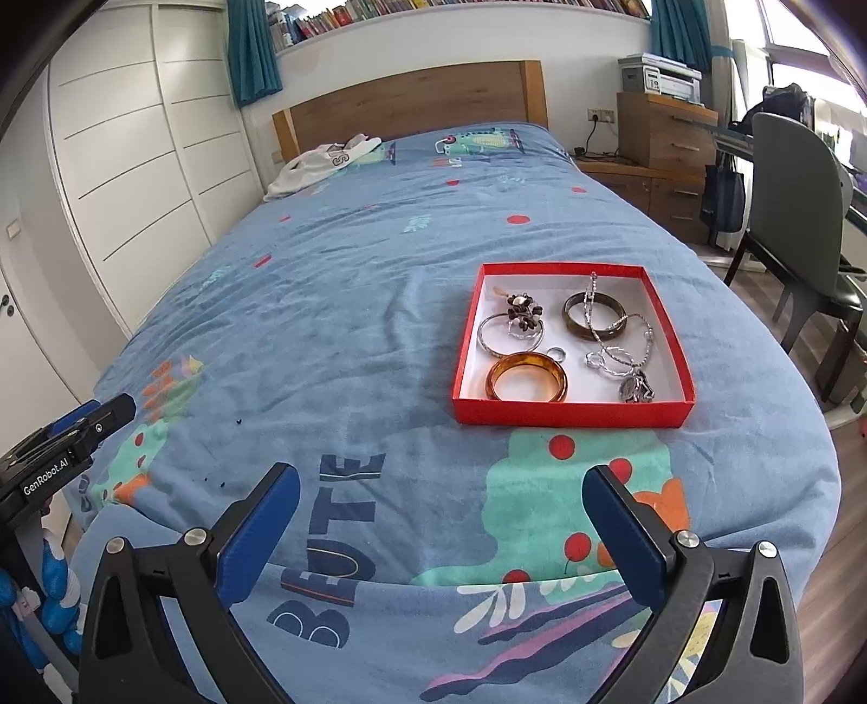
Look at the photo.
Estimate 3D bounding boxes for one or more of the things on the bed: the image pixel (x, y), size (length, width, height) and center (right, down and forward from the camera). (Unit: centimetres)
- red box: [592, 401]; [21.7, 21.4, 3.1]; [13.8, -2.1, 30.7] cm

